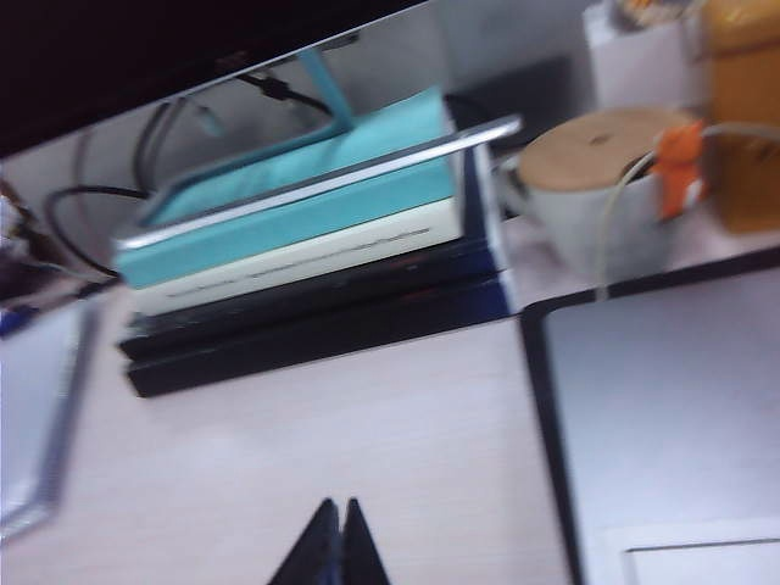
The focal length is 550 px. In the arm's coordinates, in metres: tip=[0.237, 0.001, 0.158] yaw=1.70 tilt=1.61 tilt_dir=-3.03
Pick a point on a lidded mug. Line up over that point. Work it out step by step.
Lidded mug: at (597, 183)
Spot straight below the gripper: below the picture
Error right in the picture ≈ 0.100 m
Error up in the picture ≈ 0.227 m
Picture right, in the arm's axes = (cos(yaw), sin(yaw)) = (cos(1.70), sin(1.70)) = (-0.129, 0.992)
Picture up, in the arm's axes = (-sin(yaw), cos(yaw)) = (-0.992, -0.129)
Move = error right × picture right + error up × picture up = 0.100 × (-0.129, 0.992) + 0.227 × (-0.992, -0.129) = (-0.238, 0.070) m
Goal = tip + move = (0.237, 0.001) + (-0.238, 0.070) = (-0.001, 0.071) m
Length of the move = √((-0.238)² + 0.070²) = 0.248 m
Lined up to begin with (within 0.02 m)? 0.248 ≥ 0.02, so no
